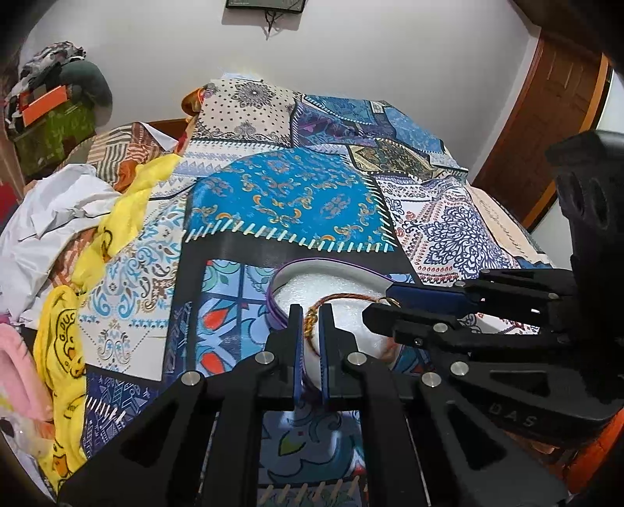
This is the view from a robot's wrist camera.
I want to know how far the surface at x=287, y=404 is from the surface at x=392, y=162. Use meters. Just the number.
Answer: 0.465
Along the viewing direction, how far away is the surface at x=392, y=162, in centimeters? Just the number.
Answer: 43.6
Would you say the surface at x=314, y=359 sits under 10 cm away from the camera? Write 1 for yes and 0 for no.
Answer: 0
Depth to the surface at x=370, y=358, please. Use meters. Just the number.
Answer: 0.078
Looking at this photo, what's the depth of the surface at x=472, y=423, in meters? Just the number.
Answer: 0.043
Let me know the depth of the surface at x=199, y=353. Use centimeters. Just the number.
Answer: 13.7
